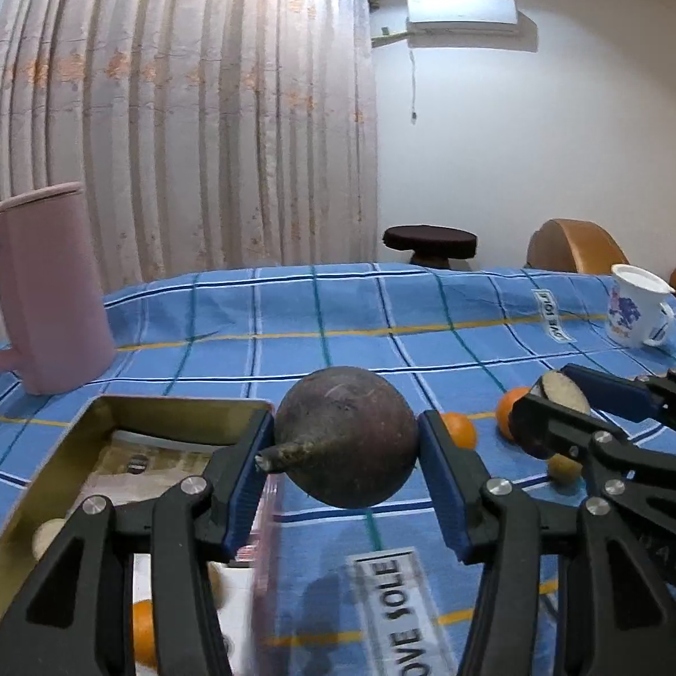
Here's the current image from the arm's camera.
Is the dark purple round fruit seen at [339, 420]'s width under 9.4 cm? yes
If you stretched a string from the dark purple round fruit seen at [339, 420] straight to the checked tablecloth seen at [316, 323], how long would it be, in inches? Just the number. 12.4
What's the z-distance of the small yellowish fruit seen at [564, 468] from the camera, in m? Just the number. 0.186
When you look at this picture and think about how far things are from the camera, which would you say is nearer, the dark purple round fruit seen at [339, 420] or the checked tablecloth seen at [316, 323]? dark purple round fruit
